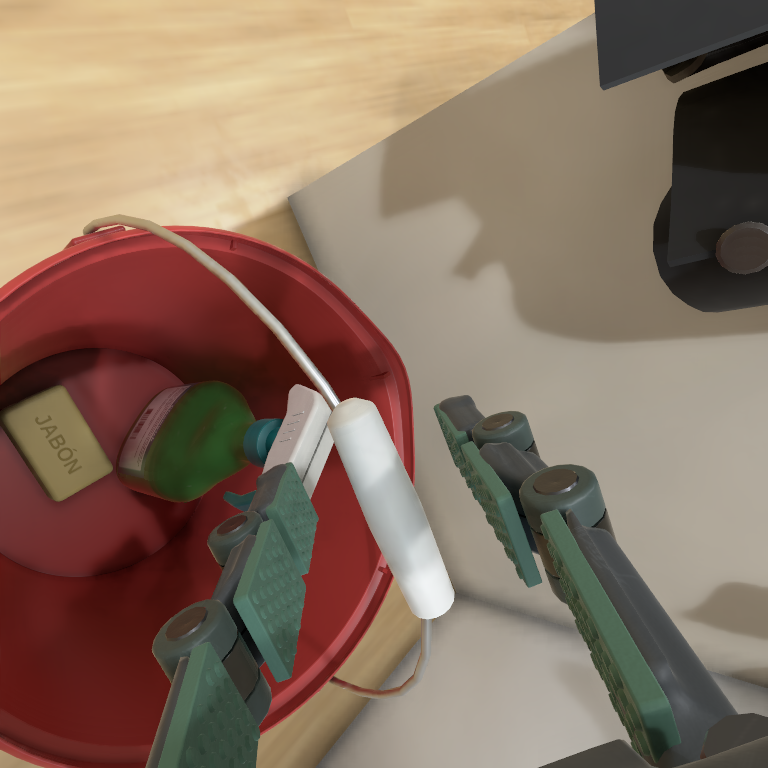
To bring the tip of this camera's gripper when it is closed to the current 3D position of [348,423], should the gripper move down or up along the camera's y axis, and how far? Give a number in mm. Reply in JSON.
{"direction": "up", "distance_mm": 20}

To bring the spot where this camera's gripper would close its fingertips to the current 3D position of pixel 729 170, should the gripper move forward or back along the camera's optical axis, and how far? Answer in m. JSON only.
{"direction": "forward", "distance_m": 0.036}

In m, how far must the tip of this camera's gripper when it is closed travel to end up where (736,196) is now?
0.17

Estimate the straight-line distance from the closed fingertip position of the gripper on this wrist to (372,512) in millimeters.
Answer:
19

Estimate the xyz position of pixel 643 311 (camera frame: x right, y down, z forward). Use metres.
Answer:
(0.204, -0.057, 0.416)

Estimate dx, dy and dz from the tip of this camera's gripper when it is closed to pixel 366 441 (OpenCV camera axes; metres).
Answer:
(-0.004, -0.014, 0.007)

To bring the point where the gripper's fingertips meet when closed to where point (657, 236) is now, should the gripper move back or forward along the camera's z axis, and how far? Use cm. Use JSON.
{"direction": "forward", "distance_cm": 9.5}

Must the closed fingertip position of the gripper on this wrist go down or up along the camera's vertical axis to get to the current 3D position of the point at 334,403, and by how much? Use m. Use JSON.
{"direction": "up", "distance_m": 0.026}

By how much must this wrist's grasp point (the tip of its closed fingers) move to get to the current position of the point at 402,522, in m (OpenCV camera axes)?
(0.008, 0.014, 0.015)

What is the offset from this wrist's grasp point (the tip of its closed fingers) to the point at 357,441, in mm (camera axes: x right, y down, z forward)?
(-7, -14, 7)

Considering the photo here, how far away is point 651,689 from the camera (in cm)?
6.2

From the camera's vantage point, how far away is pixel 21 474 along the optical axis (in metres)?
0.44

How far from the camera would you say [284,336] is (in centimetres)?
18.4

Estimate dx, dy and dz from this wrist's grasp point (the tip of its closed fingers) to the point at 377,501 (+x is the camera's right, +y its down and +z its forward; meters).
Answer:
(0.000, 0.007, 0.012)

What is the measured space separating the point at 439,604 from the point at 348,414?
0.08 meters

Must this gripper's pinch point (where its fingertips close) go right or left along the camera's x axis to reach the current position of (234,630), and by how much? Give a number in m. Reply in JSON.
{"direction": "left", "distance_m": 0.030}

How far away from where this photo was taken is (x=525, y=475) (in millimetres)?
119

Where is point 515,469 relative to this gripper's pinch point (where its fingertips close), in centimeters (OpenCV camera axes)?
(3.3, -1.3, -4.4)
